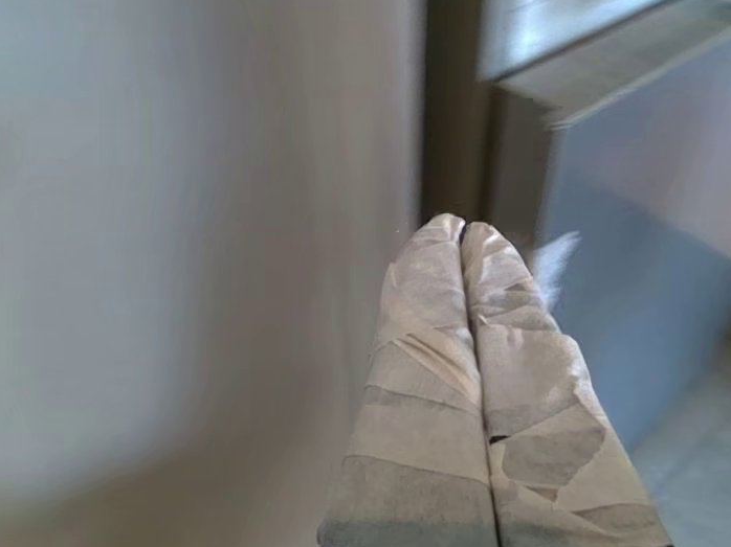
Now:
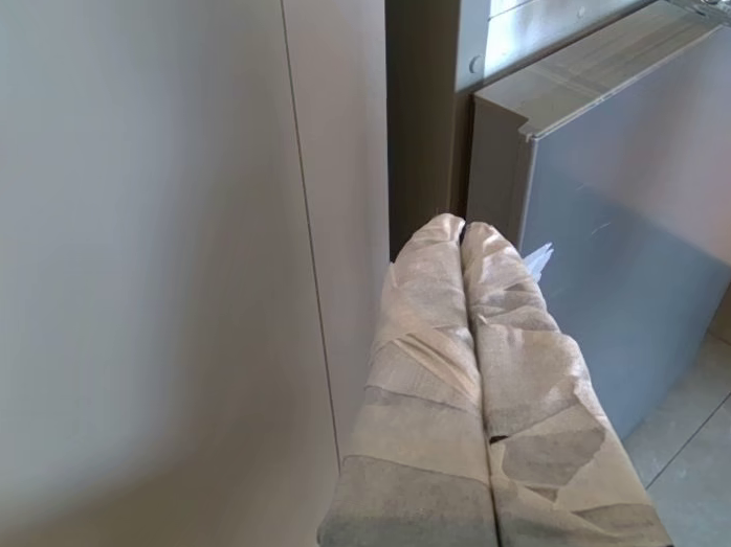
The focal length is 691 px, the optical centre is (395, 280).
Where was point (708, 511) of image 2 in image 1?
[721, 514]
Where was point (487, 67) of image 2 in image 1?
[512, 58]
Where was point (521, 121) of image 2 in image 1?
[543, 111]
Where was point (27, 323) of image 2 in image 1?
[64, 295]
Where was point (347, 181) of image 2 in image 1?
[372, 168]
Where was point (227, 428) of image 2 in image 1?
[249, 408]
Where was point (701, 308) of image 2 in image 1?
[718, 309]
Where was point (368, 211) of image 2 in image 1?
[392, 199]
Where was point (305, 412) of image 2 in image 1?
[324, 397]
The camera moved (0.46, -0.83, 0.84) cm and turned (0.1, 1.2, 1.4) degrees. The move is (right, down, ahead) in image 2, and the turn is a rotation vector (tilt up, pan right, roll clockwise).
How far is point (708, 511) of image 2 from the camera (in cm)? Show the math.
In image 1: (721, 514)
Lens distortion: small
Corrected for the turn = (721, 514) rotated by (-0.1, -1.2, -1.4) degrees = (709, 505)
Shift in y = 505 - 511 = -6 px, too small to triangulate
Depth ~ 106.7 cm
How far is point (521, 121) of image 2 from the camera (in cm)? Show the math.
In image 1: (543, 111)
Lens distortion: small
Corrected for the turn = (543, 111) rotated by (-0.1, -1.2, -1.4) degrees = (524, 110)
Shift in y = 110 - 121 = -11 px
Pixels from centre = 110 - 280 = -170 px
Depth = (focal length * move down - pixels from centre * move ahead) / shift = (691 * (-0.83) - (-170) * 0.84) / (-11) = (-573.53 - (-142.8)) / (-11) = -430.73 / (-11) = 39.2 cm
